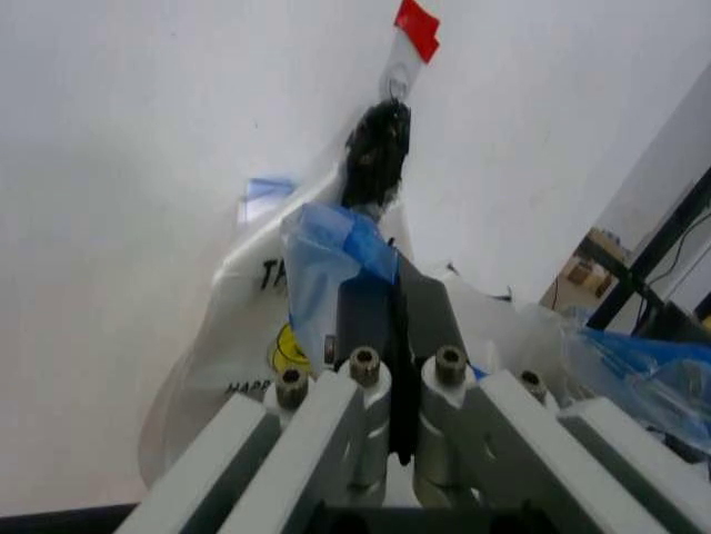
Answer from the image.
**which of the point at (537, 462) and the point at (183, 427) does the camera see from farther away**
point at (183, 427)

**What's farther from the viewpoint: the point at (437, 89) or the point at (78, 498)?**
point at (78, 498)

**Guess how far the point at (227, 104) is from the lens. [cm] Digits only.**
33.5

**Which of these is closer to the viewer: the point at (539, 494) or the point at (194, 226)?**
point at (539, 494)

